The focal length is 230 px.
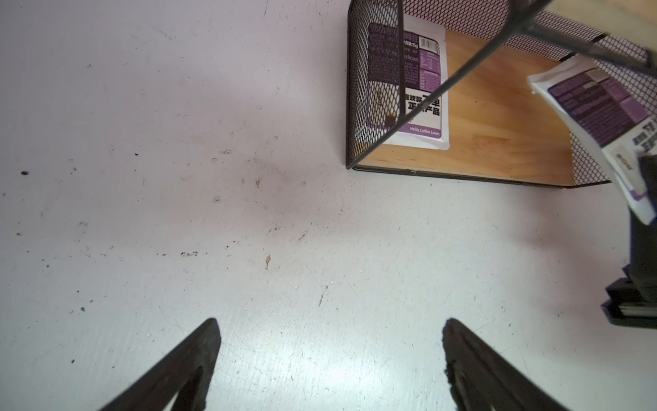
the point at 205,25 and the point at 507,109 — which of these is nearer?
the point at 205,25

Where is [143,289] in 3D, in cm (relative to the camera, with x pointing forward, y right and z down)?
(17.1, -13.8, 6.1)

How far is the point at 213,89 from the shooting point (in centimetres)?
19.8

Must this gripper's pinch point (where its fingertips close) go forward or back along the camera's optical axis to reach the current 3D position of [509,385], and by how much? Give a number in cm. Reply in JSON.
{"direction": "back", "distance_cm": 3.2}

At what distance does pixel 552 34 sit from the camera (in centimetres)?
7.2

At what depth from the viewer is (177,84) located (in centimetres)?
19.1

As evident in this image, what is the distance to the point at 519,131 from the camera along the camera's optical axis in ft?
0.859

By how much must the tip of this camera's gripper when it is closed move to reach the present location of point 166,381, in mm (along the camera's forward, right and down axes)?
(-30, -46, -3)

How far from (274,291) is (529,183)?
0.309m

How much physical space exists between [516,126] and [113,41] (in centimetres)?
39.4

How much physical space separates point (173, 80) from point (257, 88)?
0.220 feet

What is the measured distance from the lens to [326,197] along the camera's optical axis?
0.212 metres

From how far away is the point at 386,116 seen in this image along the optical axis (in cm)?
20.7

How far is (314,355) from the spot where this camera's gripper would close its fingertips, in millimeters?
124

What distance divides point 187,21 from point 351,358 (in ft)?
1.019

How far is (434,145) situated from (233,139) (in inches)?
7.30

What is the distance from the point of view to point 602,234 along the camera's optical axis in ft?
1.003

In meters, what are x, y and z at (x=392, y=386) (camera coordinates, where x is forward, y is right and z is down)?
(0.210, 0.058, 0.157)

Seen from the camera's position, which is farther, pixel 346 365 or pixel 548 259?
pixel 548 259

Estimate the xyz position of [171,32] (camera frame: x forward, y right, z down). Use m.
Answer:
(0.194, -0.133, -0.134)

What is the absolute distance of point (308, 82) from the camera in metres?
0.221

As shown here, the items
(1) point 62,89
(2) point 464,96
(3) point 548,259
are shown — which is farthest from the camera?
(3) point 548,259

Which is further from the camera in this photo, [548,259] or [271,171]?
[548,259]

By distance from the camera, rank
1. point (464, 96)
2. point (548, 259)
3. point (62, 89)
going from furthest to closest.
point (548, 259) → point (464, 96) → point (62, 89)

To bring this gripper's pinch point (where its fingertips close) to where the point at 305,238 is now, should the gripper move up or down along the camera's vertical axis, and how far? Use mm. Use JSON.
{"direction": "up", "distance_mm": 20}

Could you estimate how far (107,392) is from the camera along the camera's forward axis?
0.523 ft

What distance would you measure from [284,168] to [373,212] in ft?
0.302
